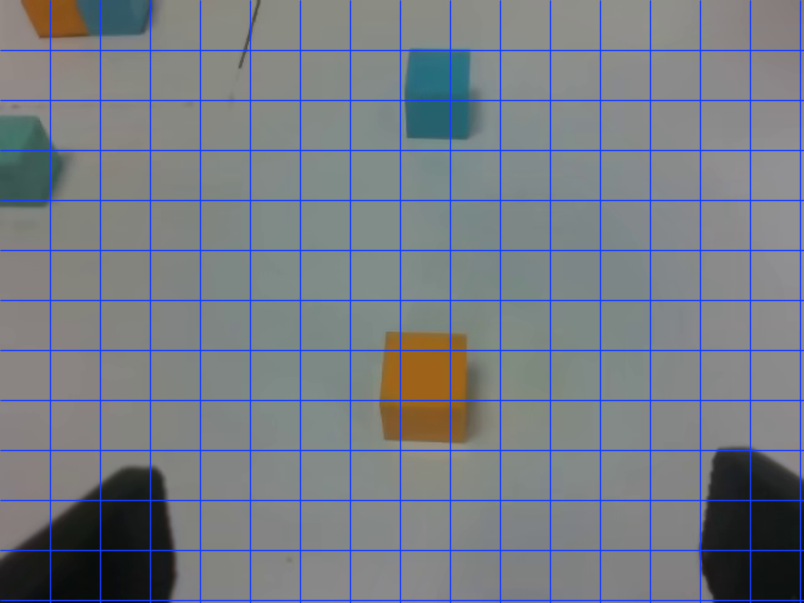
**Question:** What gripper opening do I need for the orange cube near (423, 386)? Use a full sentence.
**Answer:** The width of the orange cube near (423, 386) is 40 mm.

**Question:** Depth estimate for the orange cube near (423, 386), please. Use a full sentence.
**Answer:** Measured from the camera, the orange cube near (423, 386) is 357 mm away.

